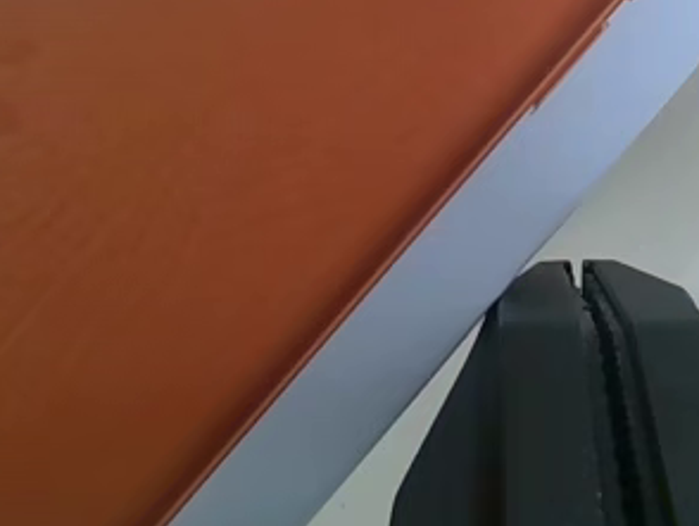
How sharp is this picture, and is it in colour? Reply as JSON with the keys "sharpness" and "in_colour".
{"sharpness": "somewhat soft", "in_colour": true}
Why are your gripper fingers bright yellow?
They aren't yellow; the gripper fingers in view are black.
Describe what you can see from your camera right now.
A large orange-brown surface fills much of the view, bordered by a pale bluish-grey strip that runs diagonally. Beyond the strip is a plain off-white surface. My dark gripper fingers are at the lower right, close to the strip.
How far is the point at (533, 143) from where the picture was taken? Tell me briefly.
89 mm.
